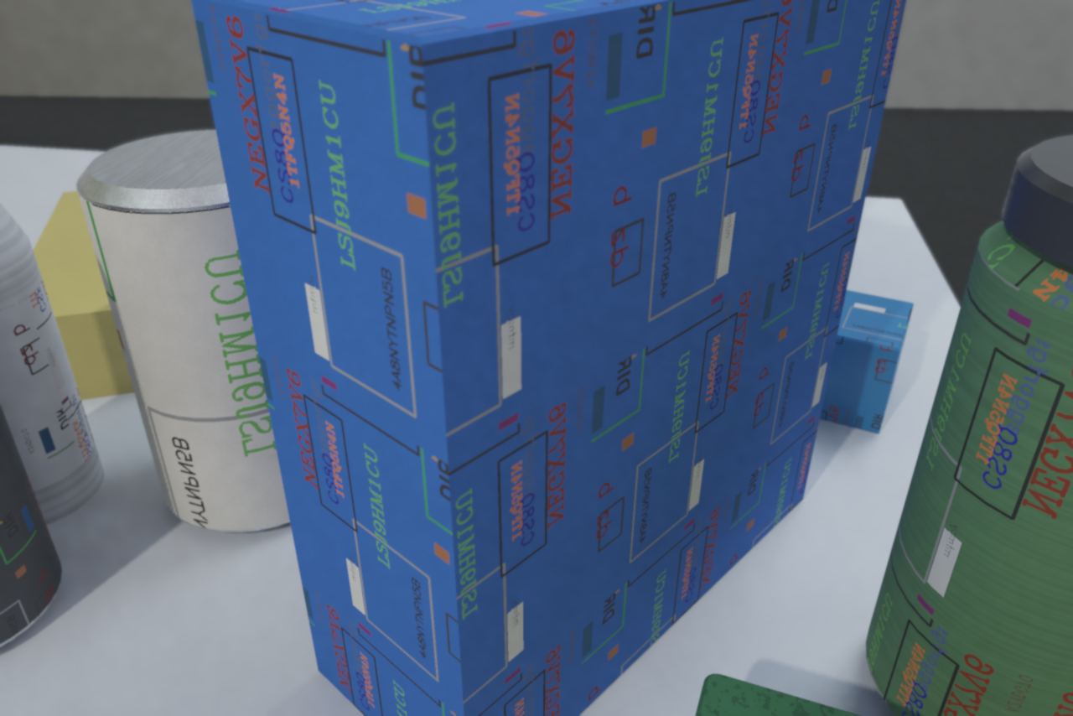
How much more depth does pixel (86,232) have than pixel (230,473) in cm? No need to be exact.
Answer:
14 centimeters
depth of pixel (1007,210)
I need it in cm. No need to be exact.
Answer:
17 centimeters
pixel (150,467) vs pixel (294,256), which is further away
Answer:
Pixel (150,467)
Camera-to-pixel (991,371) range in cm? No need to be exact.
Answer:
17 centimeters
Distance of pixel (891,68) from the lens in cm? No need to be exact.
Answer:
23 centimeters
